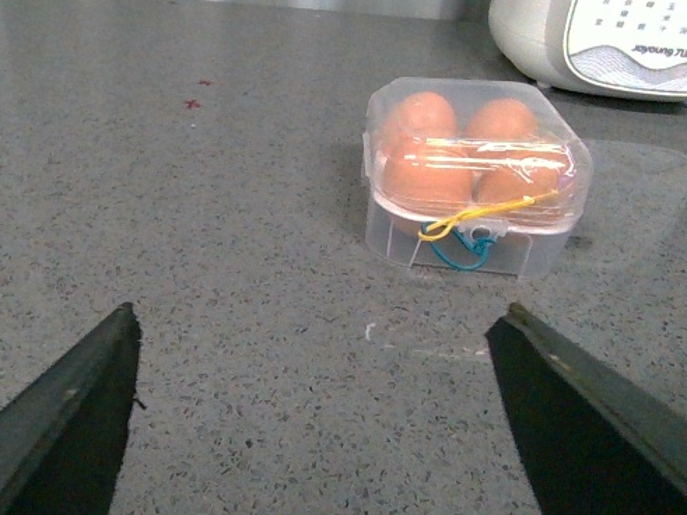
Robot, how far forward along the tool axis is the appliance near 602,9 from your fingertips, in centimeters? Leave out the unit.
36.5
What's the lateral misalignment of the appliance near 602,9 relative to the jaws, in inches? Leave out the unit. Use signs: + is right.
+9.9
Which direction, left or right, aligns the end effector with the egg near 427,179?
right
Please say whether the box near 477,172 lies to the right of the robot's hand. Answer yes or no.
yes
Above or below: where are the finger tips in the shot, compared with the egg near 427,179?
below
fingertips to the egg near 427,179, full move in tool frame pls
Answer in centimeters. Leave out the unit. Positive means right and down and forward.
(+6.6, +4.7, +14.7)
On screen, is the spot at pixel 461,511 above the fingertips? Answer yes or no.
no
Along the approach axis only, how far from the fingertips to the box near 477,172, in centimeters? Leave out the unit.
15.3
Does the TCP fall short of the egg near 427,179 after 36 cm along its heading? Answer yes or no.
no
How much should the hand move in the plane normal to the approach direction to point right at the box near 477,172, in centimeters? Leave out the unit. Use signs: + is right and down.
(+9.0, +4.6)
